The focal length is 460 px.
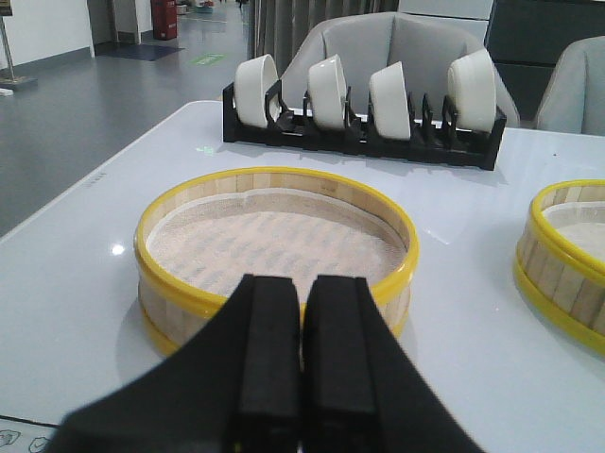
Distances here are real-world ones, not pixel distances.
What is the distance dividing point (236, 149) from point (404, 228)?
368 mm

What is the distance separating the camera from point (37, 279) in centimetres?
39.6

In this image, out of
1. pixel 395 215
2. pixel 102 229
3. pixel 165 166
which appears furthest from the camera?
pixel 165 166

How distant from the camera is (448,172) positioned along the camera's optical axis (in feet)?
2.17

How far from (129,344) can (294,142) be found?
0.43 metres

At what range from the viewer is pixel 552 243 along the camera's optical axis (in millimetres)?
373

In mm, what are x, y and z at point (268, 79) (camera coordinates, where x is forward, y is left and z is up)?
(717, 53, 195)

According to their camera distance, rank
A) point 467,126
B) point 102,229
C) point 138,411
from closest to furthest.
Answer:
point 138,411 < point 102,229 < point 467,126

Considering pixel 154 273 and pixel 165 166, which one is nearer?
pixel 154 273

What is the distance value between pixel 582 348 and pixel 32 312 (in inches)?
16.62

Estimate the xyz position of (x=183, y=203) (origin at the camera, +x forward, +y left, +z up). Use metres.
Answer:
(0.433, 0.111, 0.002)

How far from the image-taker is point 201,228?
0.44 meters

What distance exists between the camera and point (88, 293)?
38.5 centimetres

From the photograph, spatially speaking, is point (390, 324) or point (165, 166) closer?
point (390, 324)

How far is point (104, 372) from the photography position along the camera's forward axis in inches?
12.33

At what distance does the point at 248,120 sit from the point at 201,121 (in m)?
0.14

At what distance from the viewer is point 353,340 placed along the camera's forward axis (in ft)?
0.29

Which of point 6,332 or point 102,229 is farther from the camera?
point 102,229

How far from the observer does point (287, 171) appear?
1.569ft

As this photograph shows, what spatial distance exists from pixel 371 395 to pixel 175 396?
3.0cm

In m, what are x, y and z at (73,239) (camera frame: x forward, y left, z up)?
(0.454, 0.224, -0.033)

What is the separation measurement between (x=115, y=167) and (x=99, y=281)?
0.820 feet

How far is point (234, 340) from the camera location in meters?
0.09
